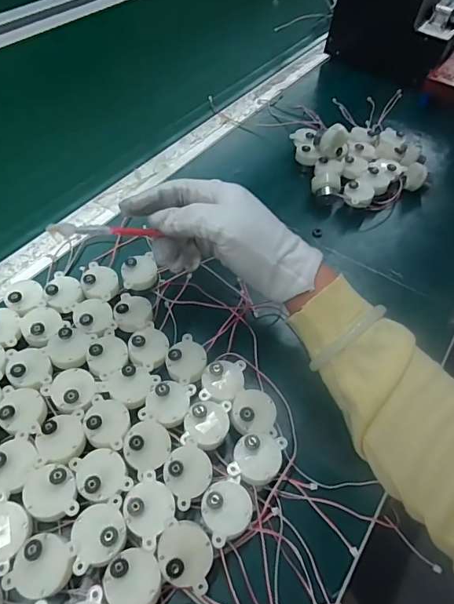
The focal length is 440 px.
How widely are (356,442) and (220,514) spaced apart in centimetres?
10.7

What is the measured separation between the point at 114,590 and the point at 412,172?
490 mm

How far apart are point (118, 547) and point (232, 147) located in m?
0.468

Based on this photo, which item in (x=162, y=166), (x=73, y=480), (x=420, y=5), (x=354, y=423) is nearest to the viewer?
(x=73, y=480)

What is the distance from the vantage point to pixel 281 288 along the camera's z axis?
32.5 cm

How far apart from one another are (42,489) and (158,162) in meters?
0.386

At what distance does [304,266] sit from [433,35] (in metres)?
0.509

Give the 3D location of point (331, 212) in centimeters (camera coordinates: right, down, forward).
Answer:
(11.7, -10.1, 49.6)

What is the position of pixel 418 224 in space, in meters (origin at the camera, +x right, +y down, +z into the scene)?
(0.213, -0.087, 0.495)

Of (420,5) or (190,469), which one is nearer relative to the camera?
(190,469)

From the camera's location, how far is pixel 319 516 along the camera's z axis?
30.5 cm

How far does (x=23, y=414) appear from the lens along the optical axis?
1.007 feet

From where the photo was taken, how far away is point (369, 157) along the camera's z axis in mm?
518

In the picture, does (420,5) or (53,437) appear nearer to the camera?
(53,437)

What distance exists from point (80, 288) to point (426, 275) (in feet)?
1.097

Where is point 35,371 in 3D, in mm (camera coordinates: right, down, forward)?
(-145, 52, 327)

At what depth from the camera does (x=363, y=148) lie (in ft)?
1.713

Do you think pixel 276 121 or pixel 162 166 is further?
pixel 276 121

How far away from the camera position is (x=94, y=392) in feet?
1.057

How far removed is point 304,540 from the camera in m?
0.295

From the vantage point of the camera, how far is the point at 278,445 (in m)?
0.307

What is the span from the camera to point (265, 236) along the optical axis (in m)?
0.310

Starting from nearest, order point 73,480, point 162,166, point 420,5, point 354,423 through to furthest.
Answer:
1. point 73,480
2. point 354,423
3. point 162,166
4. point 420,5
